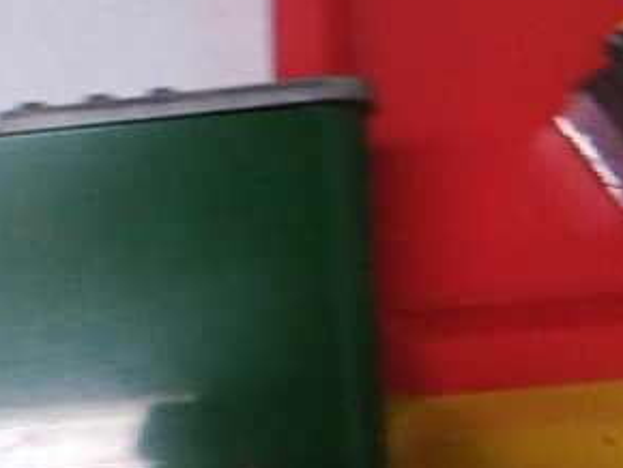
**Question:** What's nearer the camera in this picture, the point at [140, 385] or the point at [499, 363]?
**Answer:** point at [140, 385]

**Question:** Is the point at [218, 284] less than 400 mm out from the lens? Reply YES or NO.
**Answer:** YES

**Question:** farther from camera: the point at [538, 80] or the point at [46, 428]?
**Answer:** point at [538, 80]

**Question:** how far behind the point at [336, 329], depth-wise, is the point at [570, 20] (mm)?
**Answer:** 89

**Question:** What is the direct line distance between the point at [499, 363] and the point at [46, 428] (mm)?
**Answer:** 107

